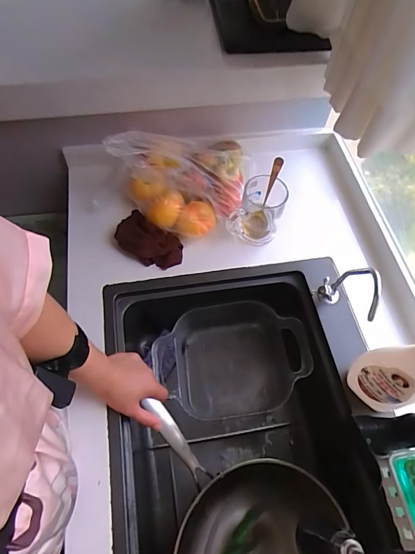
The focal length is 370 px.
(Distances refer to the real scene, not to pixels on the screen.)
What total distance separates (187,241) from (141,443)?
0.415m

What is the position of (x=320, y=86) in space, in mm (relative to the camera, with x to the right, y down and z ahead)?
(216, -364, 702)

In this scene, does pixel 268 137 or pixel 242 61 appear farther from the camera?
pixel 268 137

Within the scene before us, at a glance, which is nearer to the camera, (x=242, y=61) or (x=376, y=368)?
(x=376, y=368)

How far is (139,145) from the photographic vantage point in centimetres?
64.1

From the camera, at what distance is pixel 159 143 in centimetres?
64.3

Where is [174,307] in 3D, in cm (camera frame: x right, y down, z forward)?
(-6.8, 6.2, 75.0)

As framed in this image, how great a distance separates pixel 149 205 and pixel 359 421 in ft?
1.644

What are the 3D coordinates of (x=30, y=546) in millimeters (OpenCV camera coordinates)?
(-173, 264, 360)

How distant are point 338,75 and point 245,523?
794mm

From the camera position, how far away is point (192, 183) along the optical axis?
0.697 m

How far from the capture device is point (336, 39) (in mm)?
640

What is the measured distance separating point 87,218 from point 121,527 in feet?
1.734

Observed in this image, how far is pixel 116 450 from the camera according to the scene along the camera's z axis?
1.842 feet

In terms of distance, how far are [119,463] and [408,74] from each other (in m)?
0.680

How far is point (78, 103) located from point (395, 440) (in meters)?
0.727

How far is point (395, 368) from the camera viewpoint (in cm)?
50.0

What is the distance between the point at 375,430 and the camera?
52.3cm

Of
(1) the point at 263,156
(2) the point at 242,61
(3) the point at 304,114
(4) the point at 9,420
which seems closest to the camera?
(4) the point at 9,420

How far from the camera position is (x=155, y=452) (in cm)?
73.2

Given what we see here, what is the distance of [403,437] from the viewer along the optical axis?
496 millimetres

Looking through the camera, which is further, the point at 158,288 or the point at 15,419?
the point at 158,288

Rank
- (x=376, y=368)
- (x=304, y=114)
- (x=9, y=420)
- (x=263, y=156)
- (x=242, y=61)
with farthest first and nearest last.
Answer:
(x=263, y=156), (x=304, y=114), (x=242, y=61), (x=376, y=368), (x=9, y=420)
